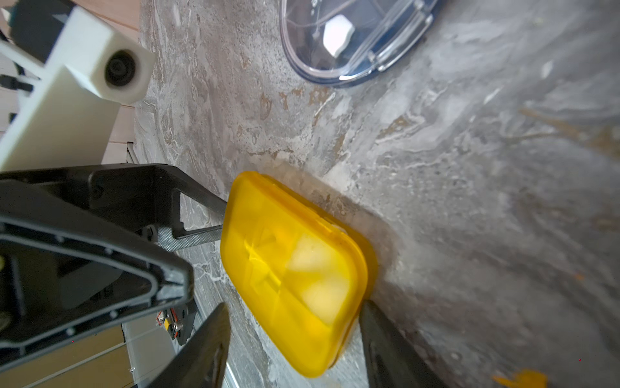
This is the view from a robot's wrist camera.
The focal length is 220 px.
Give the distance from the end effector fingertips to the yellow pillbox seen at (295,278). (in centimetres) 1.4 cm
